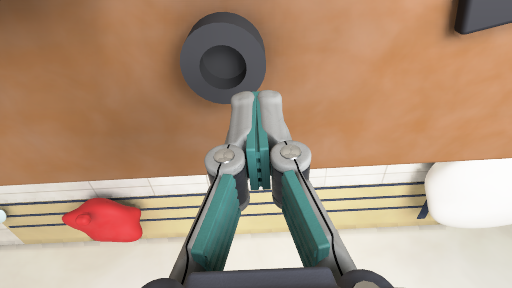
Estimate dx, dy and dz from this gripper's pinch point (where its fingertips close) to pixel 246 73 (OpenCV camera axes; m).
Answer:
(-0.008, -0.046, 0.080)

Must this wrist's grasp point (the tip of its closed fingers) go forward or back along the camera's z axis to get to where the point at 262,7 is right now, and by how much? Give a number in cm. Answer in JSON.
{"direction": "forward", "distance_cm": 7.7}

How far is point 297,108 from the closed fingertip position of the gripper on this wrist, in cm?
14.3

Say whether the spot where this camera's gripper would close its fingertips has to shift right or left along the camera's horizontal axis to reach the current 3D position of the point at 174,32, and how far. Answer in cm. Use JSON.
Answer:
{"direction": "left", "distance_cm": 6.6}

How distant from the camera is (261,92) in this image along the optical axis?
0.442ft

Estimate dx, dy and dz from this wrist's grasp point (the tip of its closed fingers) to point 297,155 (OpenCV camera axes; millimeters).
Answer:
(14, 12, -37)

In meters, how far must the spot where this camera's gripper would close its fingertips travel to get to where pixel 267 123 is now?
0.021

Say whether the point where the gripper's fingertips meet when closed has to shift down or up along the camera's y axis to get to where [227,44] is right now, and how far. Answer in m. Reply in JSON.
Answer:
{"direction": "up", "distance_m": 0.063}

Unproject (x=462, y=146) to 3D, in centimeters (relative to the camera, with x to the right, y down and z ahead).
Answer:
(22.6, 0.3, 30.6)

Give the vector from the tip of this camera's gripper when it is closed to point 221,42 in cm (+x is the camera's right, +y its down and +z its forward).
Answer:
(-2.6, -6.5, 6.5)

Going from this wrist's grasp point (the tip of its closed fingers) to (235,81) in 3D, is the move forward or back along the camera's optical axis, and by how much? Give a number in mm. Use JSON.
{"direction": "forward", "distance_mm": 95}

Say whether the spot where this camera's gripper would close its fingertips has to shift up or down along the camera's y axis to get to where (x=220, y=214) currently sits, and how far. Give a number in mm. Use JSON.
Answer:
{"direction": "down", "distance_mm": 30}

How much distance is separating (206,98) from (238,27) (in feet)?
0.209

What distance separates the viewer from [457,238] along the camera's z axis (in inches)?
63.89

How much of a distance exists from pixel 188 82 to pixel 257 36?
6.5 cm

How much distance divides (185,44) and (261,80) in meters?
0.063

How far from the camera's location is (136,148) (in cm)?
30.1

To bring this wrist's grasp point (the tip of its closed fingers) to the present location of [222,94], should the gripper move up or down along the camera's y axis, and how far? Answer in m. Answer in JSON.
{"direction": "up", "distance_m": 0.032}

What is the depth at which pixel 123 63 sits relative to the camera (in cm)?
24.0

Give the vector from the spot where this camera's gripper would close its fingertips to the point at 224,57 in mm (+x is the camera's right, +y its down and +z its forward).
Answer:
(-27, -62, 91)
